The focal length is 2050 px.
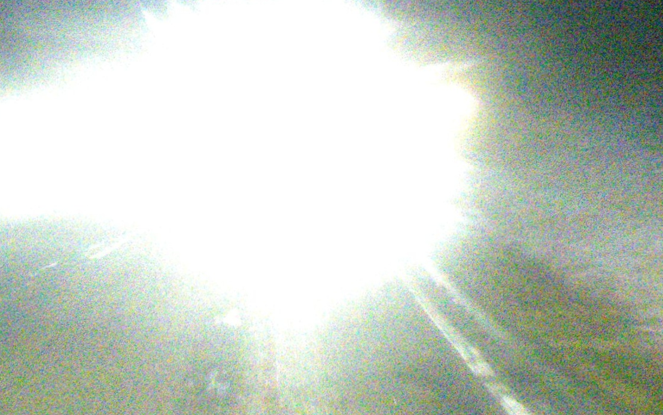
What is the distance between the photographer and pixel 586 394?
10.8m

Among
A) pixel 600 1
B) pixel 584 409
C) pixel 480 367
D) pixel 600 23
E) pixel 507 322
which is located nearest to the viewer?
pixel 584 409

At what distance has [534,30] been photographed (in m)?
61.8

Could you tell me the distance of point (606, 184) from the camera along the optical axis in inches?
1065

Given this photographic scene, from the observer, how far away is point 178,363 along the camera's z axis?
13.0 metres

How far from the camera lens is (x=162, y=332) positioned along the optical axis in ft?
49.7

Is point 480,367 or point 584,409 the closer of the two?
point 584,409

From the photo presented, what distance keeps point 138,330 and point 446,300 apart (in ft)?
12.8

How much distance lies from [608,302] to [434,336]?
2697 millimetres

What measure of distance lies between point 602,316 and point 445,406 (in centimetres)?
408

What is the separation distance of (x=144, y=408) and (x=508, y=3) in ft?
170

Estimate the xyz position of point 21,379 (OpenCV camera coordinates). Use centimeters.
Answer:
(-180, 100, 1194)

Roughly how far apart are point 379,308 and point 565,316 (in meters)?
2.11

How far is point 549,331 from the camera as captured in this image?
14.1m

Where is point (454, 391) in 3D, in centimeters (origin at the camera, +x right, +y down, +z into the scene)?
(71, 106, 1201)

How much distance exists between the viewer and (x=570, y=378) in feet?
37.9

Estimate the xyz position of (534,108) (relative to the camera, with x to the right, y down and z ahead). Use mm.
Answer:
(6133, -2969, 62035)

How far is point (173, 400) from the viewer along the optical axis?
11069mm

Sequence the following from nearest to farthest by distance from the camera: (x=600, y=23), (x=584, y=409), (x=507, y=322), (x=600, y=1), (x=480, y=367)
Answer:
(x=584, y=409)
(x=480, y=367)
(x=507, y=322)
(x=600, y=1)
(x=600, y=23)

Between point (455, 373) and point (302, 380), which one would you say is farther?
point (455, 373)

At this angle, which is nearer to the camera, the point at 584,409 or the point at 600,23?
the point at 584,409

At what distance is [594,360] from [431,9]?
4901 centimetres

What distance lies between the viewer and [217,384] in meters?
12.1
